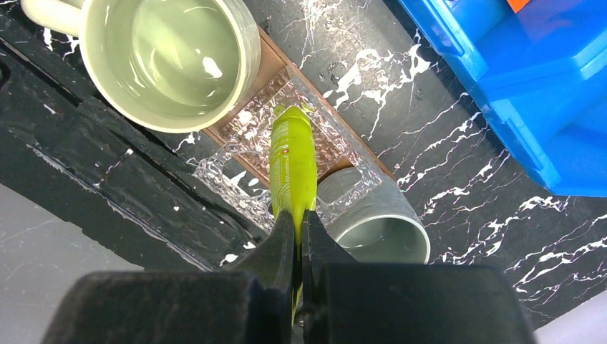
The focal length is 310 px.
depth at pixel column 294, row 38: 283 mm
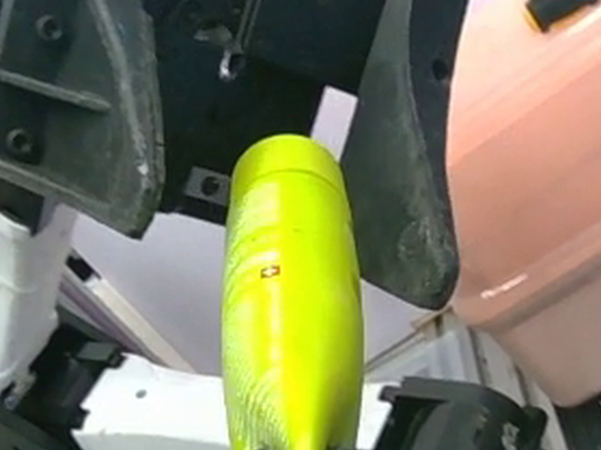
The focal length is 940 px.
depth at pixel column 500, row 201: 538 mm
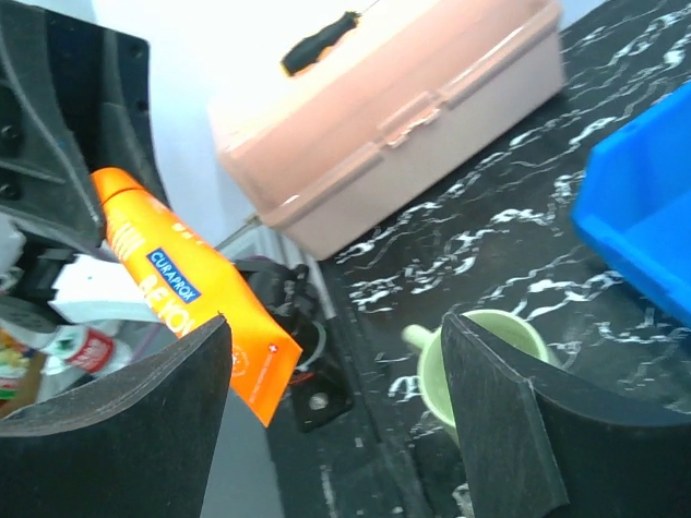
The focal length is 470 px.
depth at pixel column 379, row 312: 554 mm
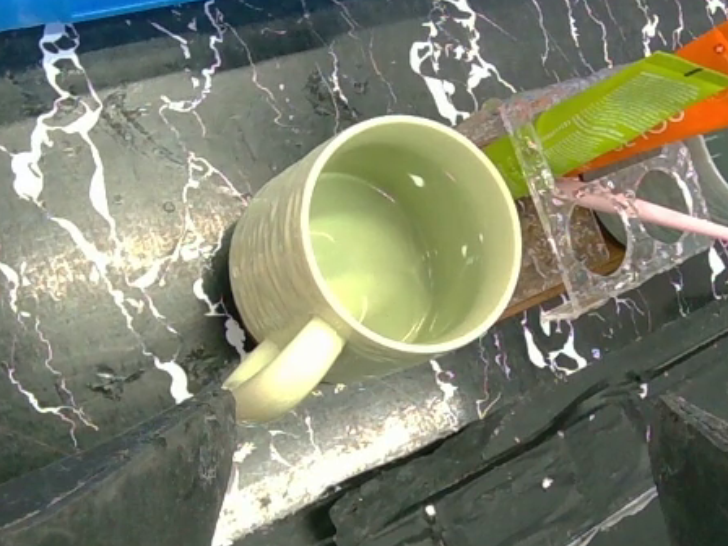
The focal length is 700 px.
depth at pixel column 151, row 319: 331 mm
